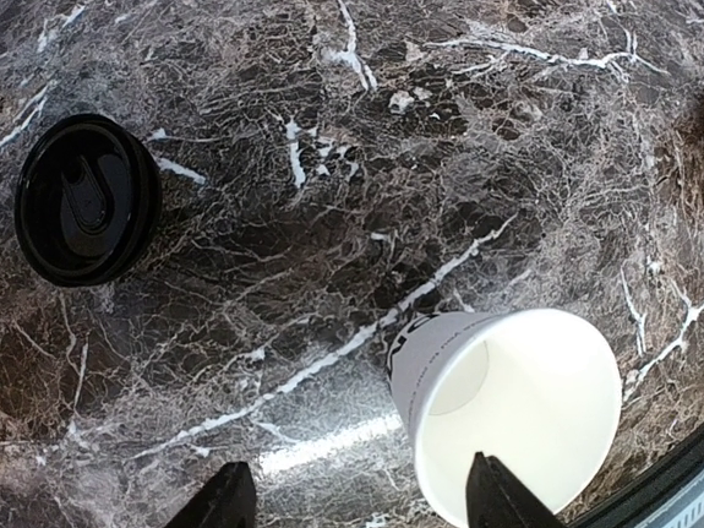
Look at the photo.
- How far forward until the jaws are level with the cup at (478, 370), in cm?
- The cup at (478, 370) is 13.3 cm ahead.
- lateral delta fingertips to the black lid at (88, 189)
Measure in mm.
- Best guess: 146 mm to the left.
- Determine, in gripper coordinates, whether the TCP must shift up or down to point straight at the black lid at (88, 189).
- You'd move up.
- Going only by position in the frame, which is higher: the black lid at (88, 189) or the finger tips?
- In the frame, the black lid at (88, 189) appears higher than the finger tips.
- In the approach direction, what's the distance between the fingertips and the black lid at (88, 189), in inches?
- 5.1 in.
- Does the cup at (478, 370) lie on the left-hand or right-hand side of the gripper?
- Right, as far as I can tell.
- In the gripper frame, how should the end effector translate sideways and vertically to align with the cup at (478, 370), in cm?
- Go 7.4 cm to the right and 7.4 cm down.
